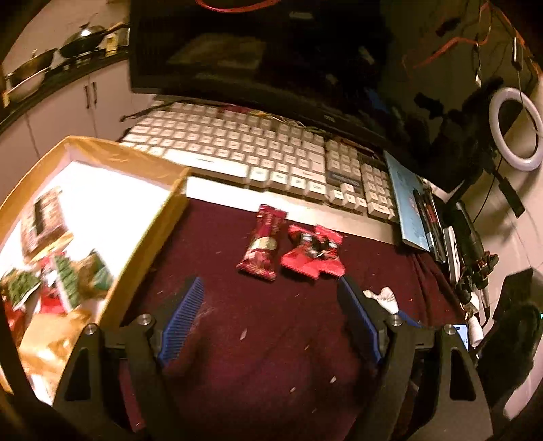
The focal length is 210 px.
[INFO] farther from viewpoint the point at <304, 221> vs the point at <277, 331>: the point at <304, 221>
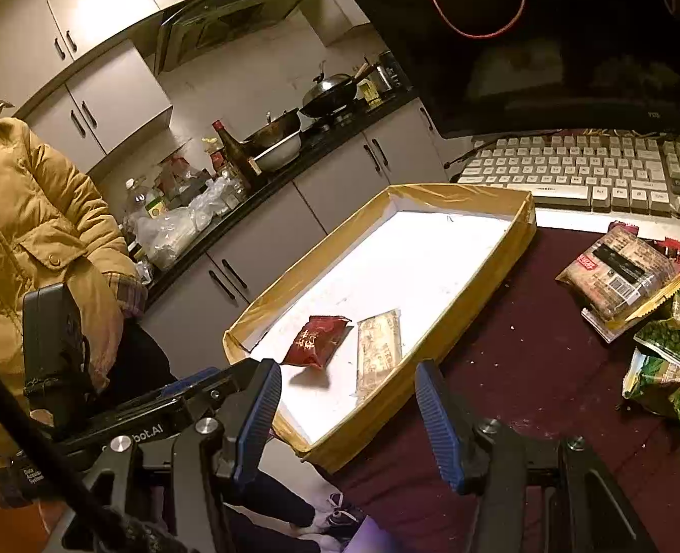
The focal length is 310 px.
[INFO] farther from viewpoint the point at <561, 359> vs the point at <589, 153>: the point at <589, 153>
